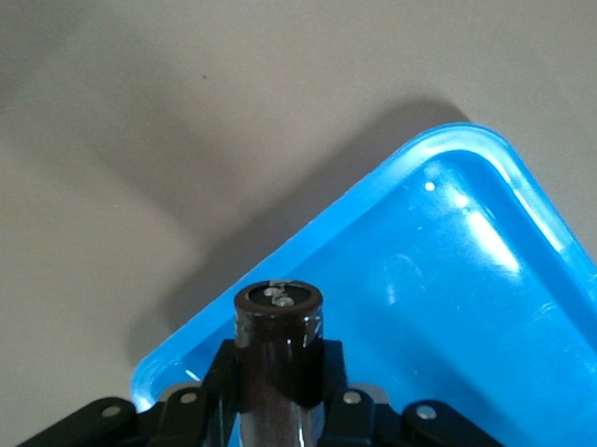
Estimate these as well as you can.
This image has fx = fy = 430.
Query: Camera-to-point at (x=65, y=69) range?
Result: 21.8cm
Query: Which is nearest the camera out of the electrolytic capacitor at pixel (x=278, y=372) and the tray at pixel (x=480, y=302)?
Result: The electrolytic capacitor
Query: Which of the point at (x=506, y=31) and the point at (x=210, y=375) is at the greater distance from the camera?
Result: The point at (x=506, y=31)
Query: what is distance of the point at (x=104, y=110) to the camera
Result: 22.5cm
